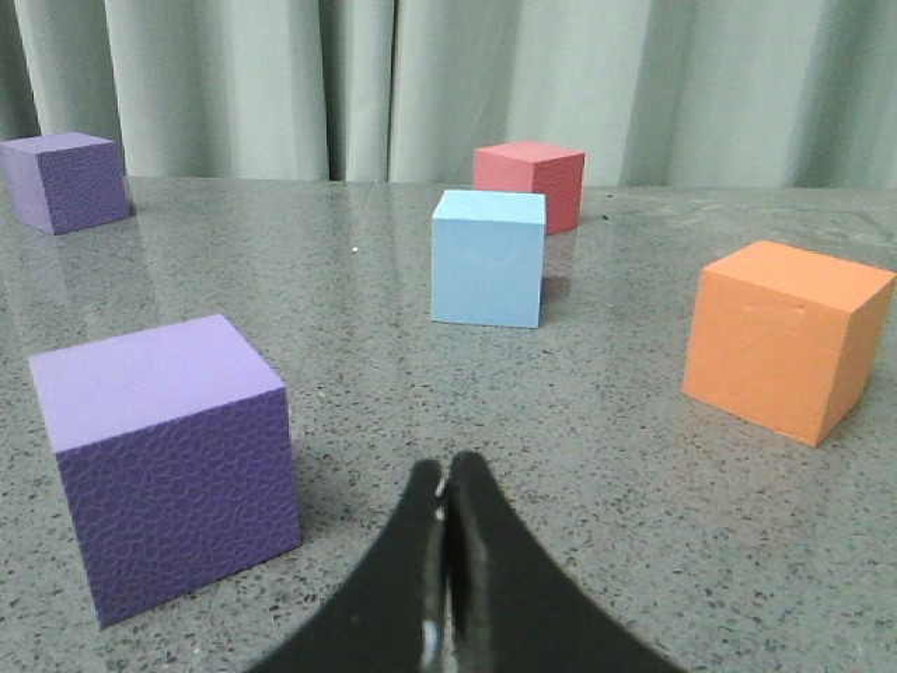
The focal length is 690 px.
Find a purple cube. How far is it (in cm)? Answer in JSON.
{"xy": [163, 457], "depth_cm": 18.8}
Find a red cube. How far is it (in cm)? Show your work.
Position in the image: (529, 181)
Edge pixels: (473, 178), (581, 194)
Apparent size = √((581 - 473)² + (194 - 178)²) = 109 px
Physical size ≈ 8.6 cm
Distance = focal length × physical size / apparent size = 690 × 8.6 / 109 = 54.4 cm
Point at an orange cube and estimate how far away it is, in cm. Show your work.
Position in the image: (788, 338)
Edge pixels: (694, 313), (872, 365)
Apparent size = √((872 - 694)² + (365 - 313)²) = 185 px
Physical size ≈ 7.9 cm
Distance = focal length × physical size / apparent size = 690 × 7.9 / 185 = 29.5 cm
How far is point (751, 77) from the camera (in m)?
0.66
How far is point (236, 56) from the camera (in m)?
0.65
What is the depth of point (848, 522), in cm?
24.3
